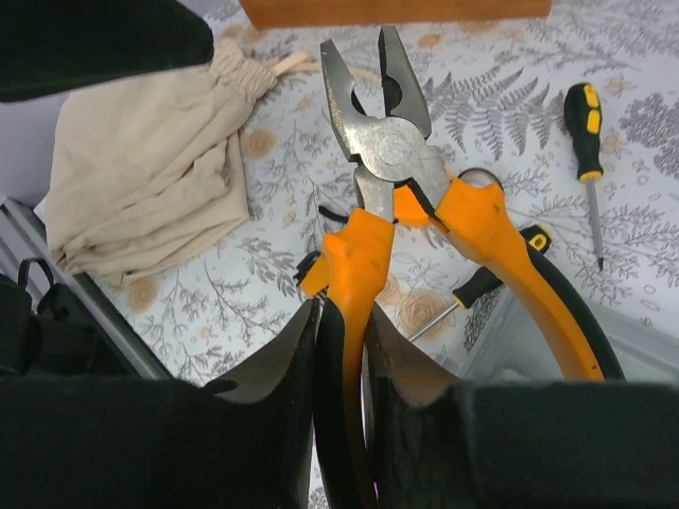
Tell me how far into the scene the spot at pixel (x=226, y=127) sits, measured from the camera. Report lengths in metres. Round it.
Its depth is about 0.44 metres.
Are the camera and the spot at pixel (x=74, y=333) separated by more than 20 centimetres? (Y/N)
Y
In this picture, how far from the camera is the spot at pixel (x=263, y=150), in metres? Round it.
0.45 metres.
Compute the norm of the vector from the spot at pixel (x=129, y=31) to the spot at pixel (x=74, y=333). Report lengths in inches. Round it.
Somewhere around 14 inches.
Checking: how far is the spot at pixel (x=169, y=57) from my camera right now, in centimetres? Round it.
About 13 centimetres from the camera.
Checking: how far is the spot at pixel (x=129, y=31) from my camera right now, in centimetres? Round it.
Estimated at 12 centimetres.
